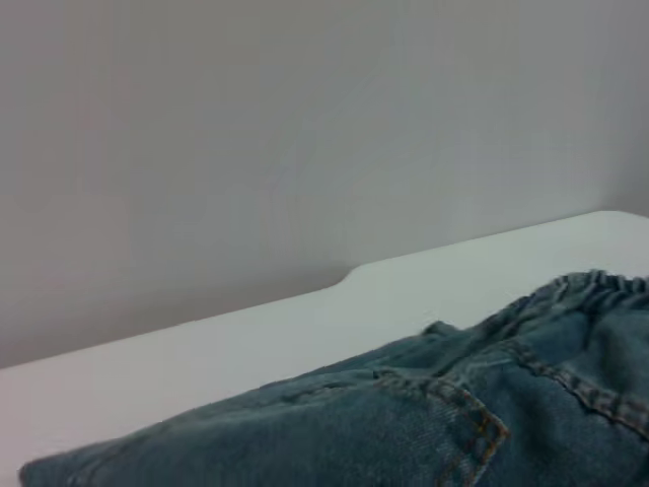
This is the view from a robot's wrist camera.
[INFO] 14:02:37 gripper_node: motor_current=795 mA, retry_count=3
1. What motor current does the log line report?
795 mA
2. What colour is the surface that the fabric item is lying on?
White
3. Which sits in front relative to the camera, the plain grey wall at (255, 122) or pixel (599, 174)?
The plain grey wall at (255, 122).
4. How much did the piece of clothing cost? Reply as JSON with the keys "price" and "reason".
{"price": null, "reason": "The photo doesn't show what it cost, so I can't tell."}
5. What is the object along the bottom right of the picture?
A blue denim garment
